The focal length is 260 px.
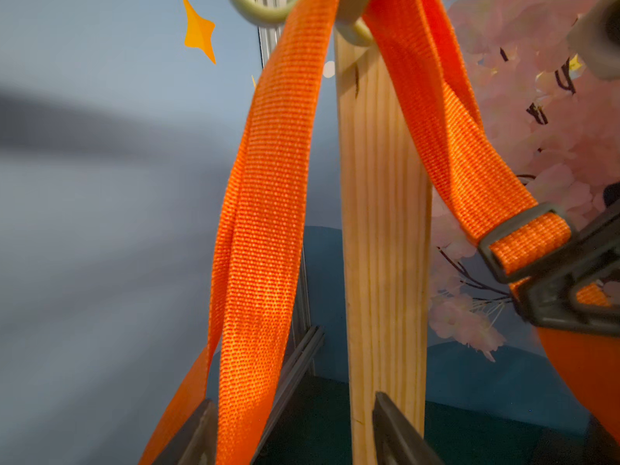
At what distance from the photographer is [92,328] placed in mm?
205

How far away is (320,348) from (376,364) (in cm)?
46.9

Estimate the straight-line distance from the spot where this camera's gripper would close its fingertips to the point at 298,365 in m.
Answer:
0.454

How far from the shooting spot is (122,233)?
23.3cm

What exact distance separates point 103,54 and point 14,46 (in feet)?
0.204

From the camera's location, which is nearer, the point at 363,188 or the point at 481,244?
the point at 481,244

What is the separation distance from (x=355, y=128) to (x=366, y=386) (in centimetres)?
14.2

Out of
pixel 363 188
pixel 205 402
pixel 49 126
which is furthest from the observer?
pixel 49 126

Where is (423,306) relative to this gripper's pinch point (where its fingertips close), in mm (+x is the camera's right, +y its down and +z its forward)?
(68, -17, 55)

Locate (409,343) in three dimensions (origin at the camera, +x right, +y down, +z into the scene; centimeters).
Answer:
(5.7, 6.0, 15.0)

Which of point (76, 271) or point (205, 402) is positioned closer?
point (205, 402)

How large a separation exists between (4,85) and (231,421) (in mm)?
246

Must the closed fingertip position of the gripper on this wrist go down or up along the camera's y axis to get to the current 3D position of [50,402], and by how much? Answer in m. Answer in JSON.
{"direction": "down", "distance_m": 0.063}

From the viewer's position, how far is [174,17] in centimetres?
29.3

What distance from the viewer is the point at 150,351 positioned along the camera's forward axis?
10.03 inches

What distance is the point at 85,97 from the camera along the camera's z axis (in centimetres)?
20.9

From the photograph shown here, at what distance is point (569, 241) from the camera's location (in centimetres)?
9.7

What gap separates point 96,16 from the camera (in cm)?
21.8

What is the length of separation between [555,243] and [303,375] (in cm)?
50.0

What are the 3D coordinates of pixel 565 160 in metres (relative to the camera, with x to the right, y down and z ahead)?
(0.222, -0.058, 0.246)

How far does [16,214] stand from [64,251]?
0.120ft

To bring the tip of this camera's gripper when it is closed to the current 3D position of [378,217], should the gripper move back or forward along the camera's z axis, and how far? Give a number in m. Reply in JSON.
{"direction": "forward", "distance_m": 0.049}

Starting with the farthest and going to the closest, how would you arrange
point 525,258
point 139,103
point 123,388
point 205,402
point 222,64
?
1. point 222,64
2. point 139,103
3. point 123,388
4. point 525,258
5. point 205,402

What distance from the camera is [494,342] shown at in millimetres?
281

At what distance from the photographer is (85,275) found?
20.2 centimetres

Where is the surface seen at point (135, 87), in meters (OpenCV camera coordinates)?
(-0.170, -0.131, 0.249)

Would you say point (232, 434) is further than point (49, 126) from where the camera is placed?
No
